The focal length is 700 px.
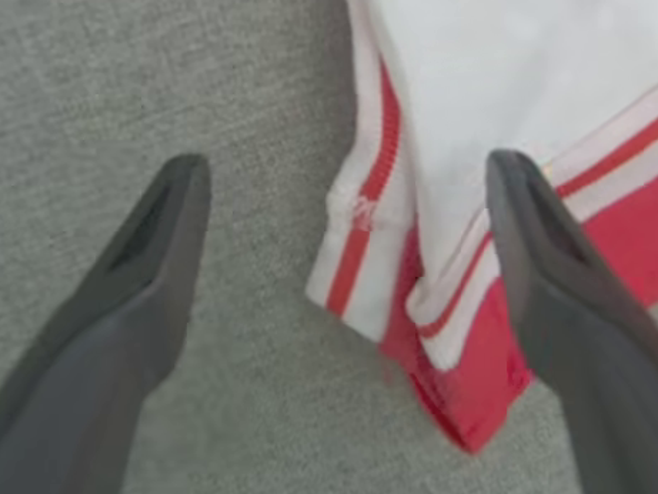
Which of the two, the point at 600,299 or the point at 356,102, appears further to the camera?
the point at 356,102

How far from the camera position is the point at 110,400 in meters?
0.077

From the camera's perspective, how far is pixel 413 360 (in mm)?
133

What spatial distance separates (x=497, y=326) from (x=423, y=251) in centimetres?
2.2

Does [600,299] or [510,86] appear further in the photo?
[510,86]

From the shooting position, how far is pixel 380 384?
5.30 inches

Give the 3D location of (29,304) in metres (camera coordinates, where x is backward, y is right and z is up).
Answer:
(-0.121, -0.051, -0.010)

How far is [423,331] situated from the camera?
0.429 feet

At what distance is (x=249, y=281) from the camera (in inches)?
4.99

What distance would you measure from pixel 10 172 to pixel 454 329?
0.270 feet

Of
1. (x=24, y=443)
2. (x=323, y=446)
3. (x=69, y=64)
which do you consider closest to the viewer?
(x=24, y=443)

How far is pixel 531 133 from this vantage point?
5.14 inches

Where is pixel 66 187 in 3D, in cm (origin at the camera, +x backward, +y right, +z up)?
(-11.8, -4.5, 1.0)

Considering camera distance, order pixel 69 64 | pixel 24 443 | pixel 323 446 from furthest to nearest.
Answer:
pixel 323 446
pixel 69 64
pixel 24 443

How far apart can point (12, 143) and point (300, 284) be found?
55 mm

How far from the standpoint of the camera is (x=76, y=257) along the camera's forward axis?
12.1cm

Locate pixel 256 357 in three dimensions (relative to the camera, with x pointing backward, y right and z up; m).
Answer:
(-0.129, -0.013, -0.019)

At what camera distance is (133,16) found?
115 millimetres

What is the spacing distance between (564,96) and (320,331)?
0.064 metres

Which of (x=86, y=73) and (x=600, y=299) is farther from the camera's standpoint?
(x=86, y=73)

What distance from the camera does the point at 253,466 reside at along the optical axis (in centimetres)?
13.3
